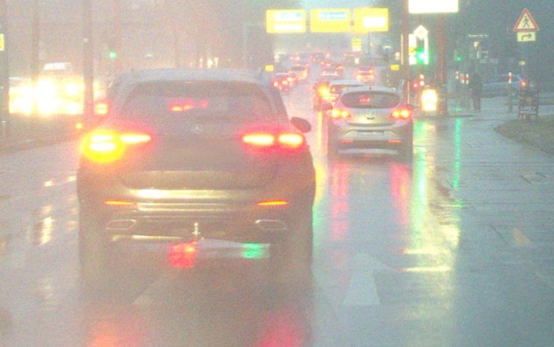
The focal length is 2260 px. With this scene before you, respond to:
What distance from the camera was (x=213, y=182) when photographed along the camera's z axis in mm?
17000

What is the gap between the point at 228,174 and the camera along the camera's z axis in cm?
1701

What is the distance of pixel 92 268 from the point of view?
670 inches

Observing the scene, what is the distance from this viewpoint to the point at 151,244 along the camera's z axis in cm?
1705

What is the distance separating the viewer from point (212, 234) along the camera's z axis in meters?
17.0

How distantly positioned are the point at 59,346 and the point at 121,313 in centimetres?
52

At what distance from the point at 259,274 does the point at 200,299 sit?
478mm

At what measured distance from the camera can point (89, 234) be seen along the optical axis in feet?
55.5

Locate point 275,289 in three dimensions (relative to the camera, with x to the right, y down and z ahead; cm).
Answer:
(-1, 86, 1701)

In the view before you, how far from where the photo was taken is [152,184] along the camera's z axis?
17.2m

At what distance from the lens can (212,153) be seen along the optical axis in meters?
17.1

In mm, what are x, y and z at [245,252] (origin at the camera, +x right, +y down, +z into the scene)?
(-236, 583, 17013)

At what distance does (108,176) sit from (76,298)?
928 mm

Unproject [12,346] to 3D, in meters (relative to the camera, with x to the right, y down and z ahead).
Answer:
(-1.94, 1.26, 16.78)

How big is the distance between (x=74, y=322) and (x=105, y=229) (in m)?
0.72

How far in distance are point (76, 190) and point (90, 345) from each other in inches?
45.8

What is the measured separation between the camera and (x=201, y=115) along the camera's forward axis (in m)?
17.0

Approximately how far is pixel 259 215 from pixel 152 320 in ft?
3.65
